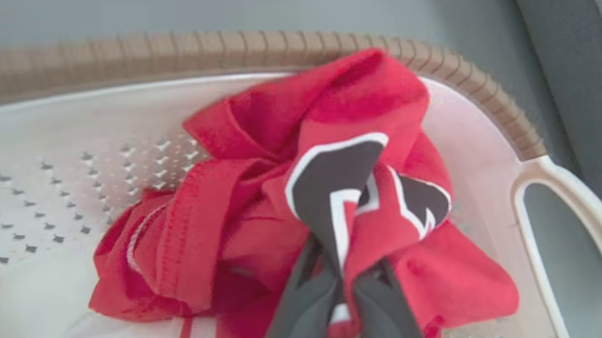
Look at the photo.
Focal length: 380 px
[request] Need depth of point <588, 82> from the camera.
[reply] Approx. 29.5 cm
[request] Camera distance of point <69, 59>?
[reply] Approx. 9.6 cm
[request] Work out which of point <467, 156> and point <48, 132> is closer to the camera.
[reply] Point <48, 132>
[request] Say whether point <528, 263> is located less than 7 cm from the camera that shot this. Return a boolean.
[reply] False
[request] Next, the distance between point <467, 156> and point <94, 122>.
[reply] Approx. 13.5 cm
